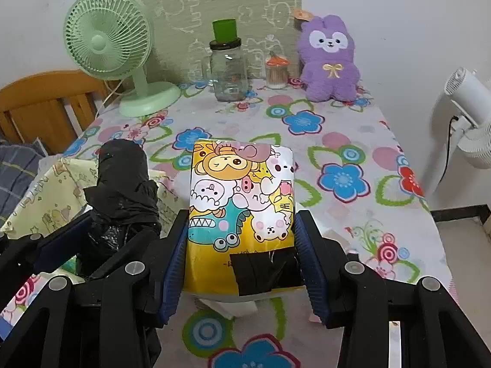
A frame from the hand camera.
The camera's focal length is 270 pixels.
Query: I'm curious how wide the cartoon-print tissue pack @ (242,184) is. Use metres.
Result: 0.044 metres
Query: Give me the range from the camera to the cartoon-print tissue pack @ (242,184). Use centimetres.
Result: 11.8 centimetres
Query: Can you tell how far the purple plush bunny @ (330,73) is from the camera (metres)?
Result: 0.541 metres
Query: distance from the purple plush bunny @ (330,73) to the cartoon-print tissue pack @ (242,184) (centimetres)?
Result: 49.9 centimetres
